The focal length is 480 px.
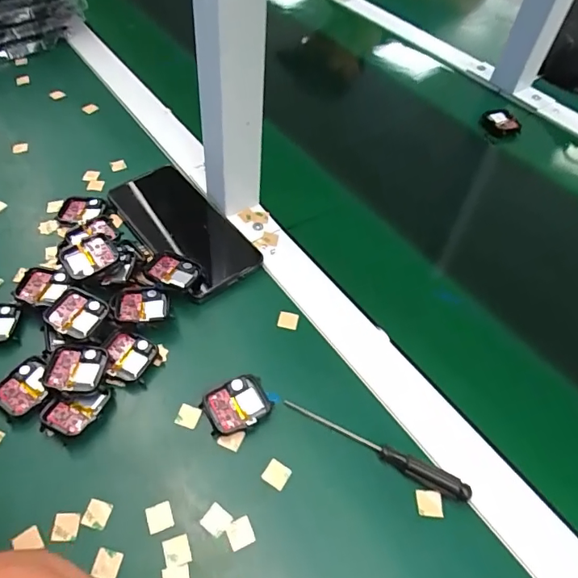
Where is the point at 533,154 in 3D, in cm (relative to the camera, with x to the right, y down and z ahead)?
(36.2, -20.1, 73.1)

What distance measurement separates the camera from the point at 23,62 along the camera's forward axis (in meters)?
0.64

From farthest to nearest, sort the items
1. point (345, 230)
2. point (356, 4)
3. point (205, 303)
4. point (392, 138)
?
1. point (392, 138)
2. point (356, 4)
3. point (345, 230)
4. point (205, 303)

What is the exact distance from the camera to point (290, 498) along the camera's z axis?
32.9 cm

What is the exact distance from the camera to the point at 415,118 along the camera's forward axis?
55.99 inches

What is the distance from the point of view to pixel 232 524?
31.6 cm

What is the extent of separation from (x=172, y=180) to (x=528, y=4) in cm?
47.9

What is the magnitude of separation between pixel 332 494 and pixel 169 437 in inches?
4.70

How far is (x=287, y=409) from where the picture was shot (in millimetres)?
362

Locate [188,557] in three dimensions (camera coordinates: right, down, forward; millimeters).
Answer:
(-62, 164, 304)

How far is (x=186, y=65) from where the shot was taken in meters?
1.05

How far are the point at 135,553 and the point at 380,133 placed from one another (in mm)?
1475

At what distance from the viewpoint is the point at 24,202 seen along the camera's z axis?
477 millimetres

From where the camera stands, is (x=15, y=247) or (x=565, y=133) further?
(x=565, y=133)

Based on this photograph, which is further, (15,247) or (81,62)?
(81,62)

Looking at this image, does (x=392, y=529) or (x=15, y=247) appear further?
(x=15, y=247)

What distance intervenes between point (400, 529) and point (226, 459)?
0.397 feet

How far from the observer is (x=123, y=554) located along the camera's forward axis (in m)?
0.30

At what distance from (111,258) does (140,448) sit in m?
0.16

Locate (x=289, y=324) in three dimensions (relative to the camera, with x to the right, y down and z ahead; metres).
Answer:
(0.000, 0.030, 0.409)

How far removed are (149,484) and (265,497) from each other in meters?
0.08

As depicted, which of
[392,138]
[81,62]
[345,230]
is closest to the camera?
[345,230]

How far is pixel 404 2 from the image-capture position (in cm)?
118.5
